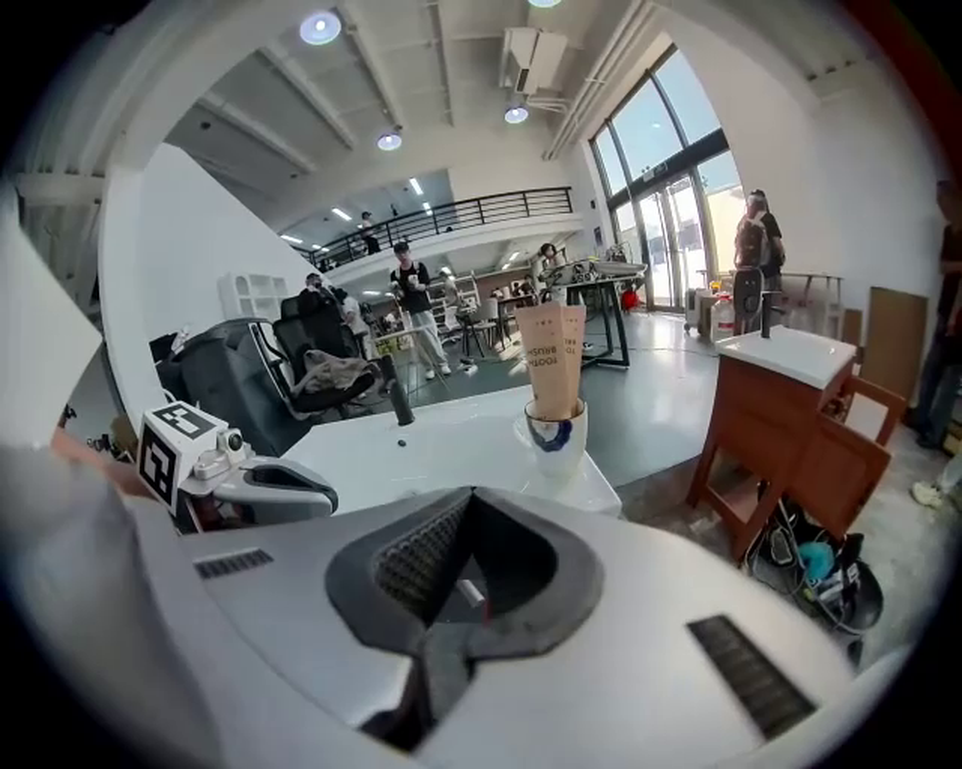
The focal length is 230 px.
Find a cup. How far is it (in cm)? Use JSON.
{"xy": [556, 439], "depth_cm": 24.6}
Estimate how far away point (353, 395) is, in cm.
126.3
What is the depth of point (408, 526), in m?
0.076
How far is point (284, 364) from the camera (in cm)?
131.5
